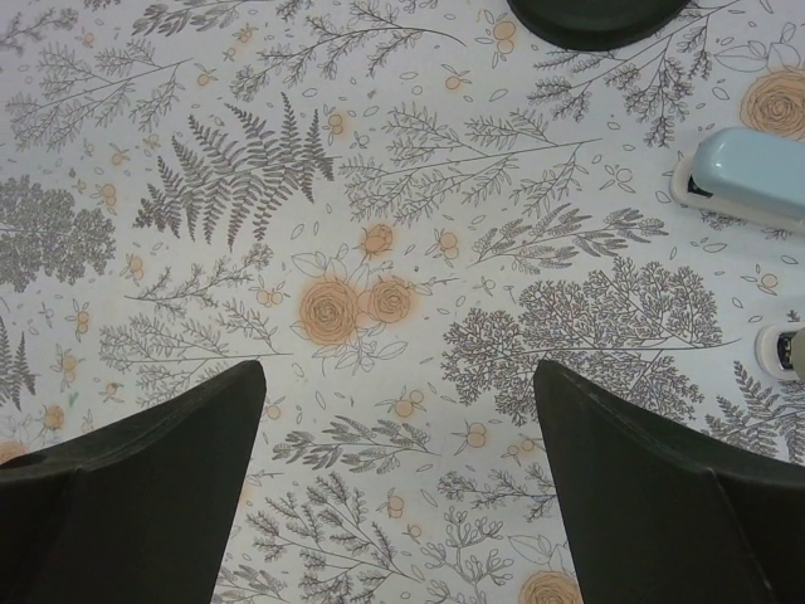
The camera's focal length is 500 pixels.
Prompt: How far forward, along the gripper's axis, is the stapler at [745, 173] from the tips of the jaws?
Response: Around 10.8 centimetres to go.

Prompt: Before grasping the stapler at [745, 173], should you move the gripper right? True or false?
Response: true

